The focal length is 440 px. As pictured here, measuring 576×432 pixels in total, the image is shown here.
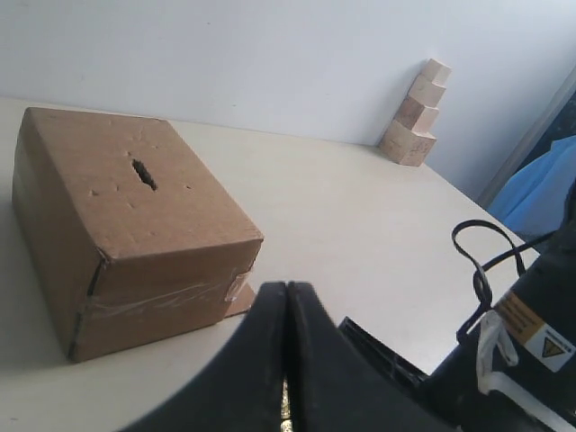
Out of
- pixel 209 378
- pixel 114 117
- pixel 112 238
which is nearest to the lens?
pixel 209 378

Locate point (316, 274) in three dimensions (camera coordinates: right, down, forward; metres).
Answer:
(0.036, 0.094, 0.533)

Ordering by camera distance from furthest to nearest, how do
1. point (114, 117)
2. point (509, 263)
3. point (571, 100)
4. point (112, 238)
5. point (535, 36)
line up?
point (571, 100)
point (535, 36)
point (509, 263)
point (114, 117)
point (112, 238)

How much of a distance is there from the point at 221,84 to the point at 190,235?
0.47 m

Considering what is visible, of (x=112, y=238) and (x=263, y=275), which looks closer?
(x=112, y=238)

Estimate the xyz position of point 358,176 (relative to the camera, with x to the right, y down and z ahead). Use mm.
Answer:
(140, -36, 853)

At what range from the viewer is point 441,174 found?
4.367 ft

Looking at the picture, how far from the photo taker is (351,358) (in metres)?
0.08

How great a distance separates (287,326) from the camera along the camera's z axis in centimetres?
9.6

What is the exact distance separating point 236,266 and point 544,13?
1.08 meters

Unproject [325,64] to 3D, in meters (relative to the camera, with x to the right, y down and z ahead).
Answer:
(0.073, -0.244, 0.825)

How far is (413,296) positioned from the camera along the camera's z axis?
0.58 m

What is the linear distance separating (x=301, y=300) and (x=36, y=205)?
328 mm

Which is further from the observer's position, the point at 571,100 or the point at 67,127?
the point at 571,100

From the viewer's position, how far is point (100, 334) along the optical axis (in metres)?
0.31

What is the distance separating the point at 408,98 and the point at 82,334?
0.88m

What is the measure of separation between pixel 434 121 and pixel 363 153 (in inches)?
7.69

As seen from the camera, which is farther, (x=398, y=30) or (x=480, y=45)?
(x=480, y=45)

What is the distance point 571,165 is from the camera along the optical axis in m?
1.77

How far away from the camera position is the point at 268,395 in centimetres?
6.7

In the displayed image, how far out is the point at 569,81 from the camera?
1.34 metres

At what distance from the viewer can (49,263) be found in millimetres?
338

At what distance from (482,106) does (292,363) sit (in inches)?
49.60
